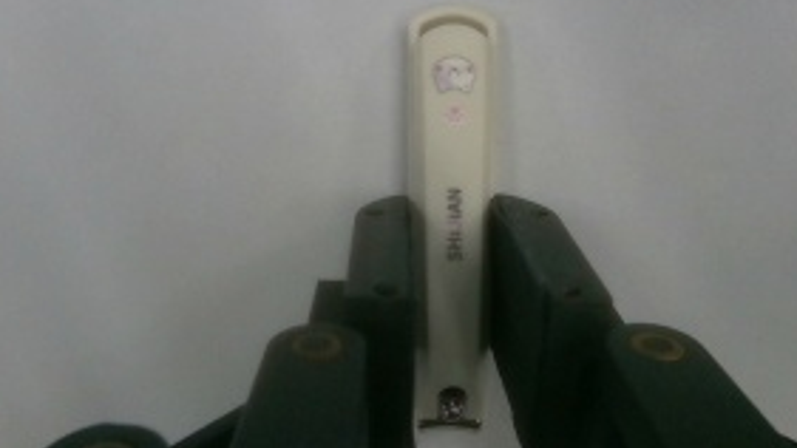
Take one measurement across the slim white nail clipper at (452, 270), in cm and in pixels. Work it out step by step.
Actual size ≈ 6.7 cm
Endpoints: (452, 7), (452, 423)
Size in pixels = 423 - 7 = 416 px
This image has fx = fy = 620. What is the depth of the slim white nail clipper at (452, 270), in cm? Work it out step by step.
Depth = focal length × actual size / size in pixels = 620 × 6.7 / 416 = 10.0 cm
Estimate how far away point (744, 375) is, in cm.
11.1
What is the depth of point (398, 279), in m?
0.07
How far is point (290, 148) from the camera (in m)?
0.11
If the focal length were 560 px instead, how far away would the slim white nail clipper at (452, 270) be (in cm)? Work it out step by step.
Depth = focal length × actual size / size in pixels = 560 × 6.7 / 416 = 9.0 cm
